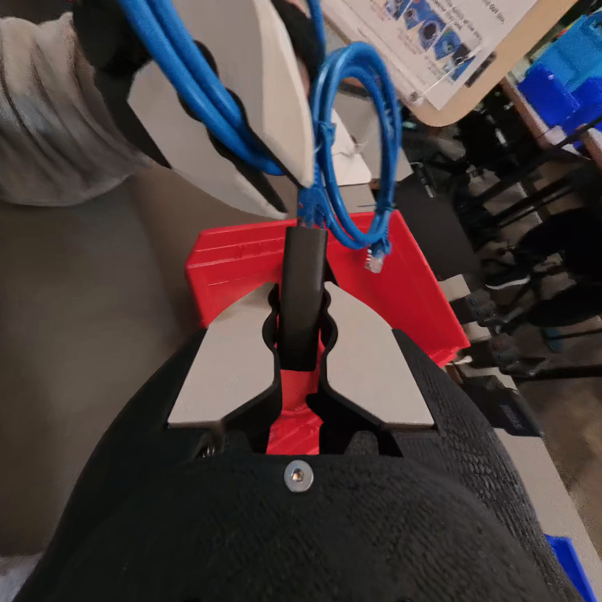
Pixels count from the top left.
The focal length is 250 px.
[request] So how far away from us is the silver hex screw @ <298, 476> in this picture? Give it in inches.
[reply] Looking through the camera, the silver hex screw @ <298, 476> is about 2.1 inches away.
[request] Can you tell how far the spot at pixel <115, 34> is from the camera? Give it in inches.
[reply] Judging by eye, the spot at pixel <115, 34> is 4.1 inches from the camera.
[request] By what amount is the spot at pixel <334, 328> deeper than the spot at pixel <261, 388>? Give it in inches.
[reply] Along the viewing axis, the spot at pixel <334, 328> lies beyond the spot at pixel <261, 388> by 0.9 inches.
